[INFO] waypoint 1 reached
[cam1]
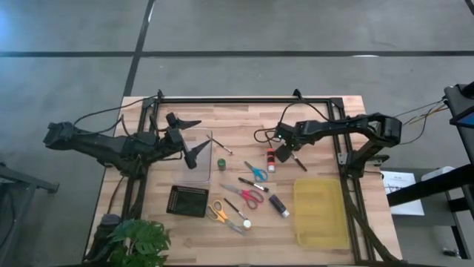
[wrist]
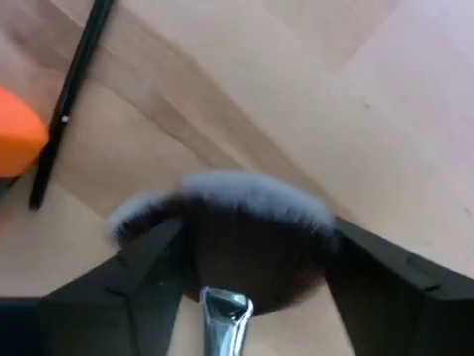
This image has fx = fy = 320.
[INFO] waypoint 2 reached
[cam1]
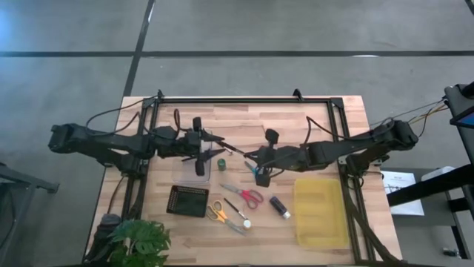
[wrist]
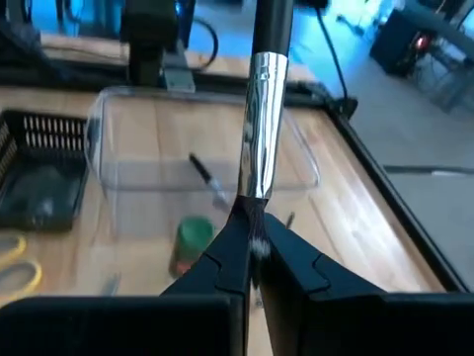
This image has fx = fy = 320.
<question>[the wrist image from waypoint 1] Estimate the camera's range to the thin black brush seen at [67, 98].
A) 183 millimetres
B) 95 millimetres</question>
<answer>B</answer>
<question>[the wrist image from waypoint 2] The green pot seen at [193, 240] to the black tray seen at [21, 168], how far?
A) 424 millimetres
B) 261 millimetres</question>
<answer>B</answer>
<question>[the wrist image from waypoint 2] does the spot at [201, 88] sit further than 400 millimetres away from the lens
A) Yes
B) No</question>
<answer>A</answer>
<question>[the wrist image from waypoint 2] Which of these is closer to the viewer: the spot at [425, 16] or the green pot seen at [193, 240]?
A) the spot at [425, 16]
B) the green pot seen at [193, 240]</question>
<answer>B</answer>
